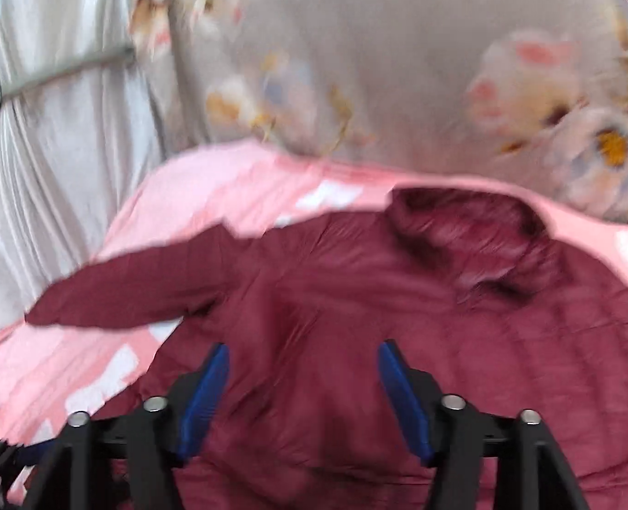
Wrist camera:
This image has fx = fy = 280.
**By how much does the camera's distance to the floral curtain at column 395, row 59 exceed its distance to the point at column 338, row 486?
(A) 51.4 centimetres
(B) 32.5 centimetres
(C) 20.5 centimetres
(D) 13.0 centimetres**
(C)

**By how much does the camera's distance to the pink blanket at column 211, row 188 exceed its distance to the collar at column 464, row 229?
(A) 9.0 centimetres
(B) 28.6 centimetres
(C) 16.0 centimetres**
(C)

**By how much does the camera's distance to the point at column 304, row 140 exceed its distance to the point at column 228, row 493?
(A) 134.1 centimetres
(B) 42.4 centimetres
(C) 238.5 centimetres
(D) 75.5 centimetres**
(B)

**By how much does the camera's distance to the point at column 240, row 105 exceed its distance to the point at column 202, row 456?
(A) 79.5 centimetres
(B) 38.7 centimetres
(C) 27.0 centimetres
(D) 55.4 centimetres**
(B)

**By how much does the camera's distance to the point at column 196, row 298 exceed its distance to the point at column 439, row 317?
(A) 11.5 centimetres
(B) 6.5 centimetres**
(B)

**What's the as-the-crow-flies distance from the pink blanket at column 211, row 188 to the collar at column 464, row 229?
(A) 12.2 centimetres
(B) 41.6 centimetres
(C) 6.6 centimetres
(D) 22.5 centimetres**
(B)

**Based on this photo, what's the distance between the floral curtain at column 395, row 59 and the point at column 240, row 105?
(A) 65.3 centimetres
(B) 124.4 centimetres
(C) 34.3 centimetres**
(C)

